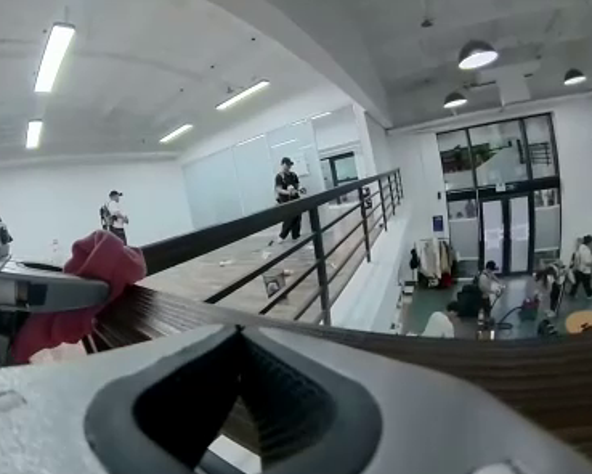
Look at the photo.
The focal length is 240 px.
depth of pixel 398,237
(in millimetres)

Approx. 3312 mm

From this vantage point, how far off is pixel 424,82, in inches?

Approx. 218.1 in

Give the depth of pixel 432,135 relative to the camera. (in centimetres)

Approx. 604.0 cm

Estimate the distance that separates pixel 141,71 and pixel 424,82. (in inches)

Approx. 265.8 in

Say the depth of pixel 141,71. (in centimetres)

Approx. 298.4 cm

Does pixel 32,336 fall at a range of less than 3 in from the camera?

Nope

